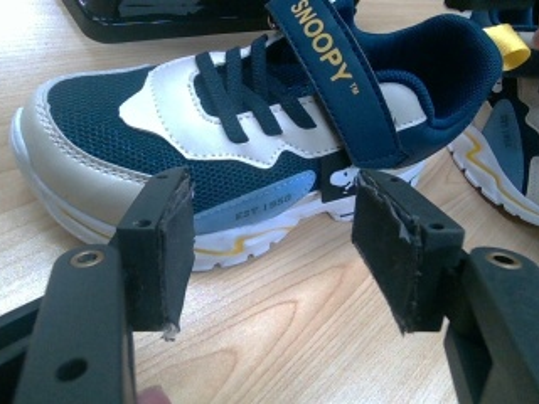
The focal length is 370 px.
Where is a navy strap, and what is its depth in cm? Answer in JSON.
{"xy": [312, 24], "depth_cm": 14.2}
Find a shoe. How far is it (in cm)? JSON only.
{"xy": [273, 113], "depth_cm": 14.4}
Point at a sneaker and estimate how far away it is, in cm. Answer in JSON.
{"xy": [517, 154], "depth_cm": 27.2}
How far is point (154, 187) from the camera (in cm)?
8.9
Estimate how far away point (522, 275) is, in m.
0.07
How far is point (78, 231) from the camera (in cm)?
13.3
